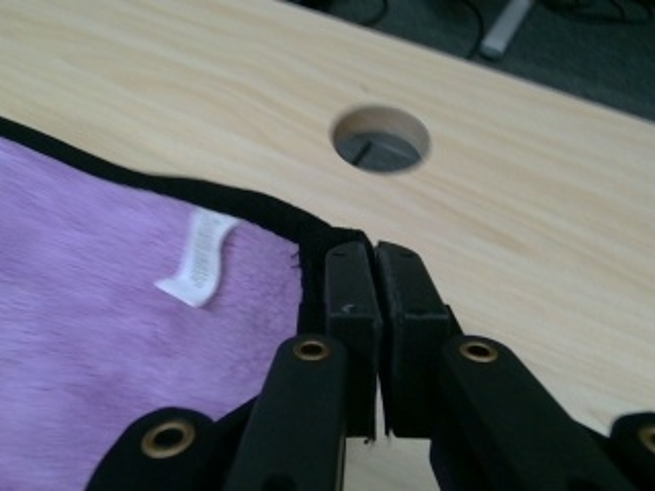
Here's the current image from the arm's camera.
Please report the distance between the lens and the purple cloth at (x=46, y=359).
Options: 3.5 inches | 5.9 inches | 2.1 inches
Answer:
5.9 inches
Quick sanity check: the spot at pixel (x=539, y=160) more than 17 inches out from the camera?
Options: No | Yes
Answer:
No
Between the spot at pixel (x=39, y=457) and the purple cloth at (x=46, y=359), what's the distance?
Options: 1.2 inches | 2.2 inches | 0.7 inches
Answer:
1.2 inches
